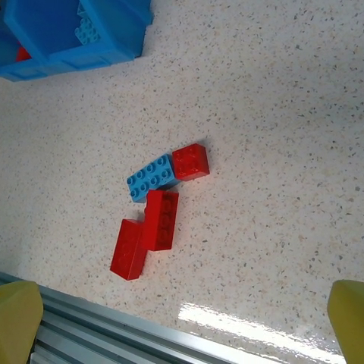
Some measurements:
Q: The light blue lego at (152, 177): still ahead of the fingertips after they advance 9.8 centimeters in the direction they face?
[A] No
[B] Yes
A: B
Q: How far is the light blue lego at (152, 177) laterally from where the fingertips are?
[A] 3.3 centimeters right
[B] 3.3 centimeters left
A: B
